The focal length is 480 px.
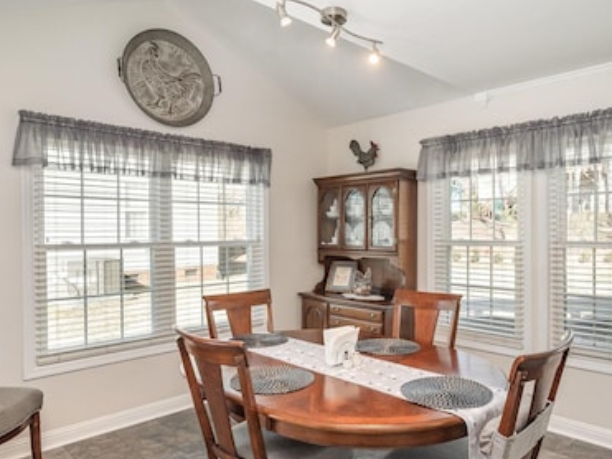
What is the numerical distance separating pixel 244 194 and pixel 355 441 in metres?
3.06

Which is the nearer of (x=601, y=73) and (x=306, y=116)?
(x=601, y=73)

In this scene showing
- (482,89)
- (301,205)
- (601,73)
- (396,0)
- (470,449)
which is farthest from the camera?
(301,205)

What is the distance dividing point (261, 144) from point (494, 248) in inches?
86.9

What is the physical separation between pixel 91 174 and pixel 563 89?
131 inches

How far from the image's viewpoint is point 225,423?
73.5 inches

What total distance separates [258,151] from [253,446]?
298cm

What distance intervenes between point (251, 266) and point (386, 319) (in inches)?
52.9

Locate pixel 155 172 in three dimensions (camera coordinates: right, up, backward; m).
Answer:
(-1.11, 0.42, -3.75)

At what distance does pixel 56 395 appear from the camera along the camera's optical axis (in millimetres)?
3348

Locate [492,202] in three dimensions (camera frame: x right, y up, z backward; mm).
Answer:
(1442, 208, -3630)

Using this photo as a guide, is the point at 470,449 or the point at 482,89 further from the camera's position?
the point at 482,89

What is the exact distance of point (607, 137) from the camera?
2.95m

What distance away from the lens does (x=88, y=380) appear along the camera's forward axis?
3.48m

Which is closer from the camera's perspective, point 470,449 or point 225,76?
point 470,449

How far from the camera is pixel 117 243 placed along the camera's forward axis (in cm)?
365

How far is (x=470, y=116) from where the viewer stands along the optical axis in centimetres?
378

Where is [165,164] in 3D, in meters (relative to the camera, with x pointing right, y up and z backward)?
(-1.05, 0.49, -3.80)

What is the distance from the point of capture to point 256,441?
1.74m

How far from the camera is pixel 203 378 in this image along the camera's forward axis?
1851 mm

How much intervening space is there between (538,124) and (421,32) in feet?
3.90

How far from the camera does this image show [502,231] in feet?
11.7

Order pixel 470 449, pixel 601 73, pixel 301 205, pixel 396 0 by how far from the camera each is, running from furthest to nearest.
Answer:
pixel 301 205 → pixel 601 73 → pixel 396 0 → pixel 470 449
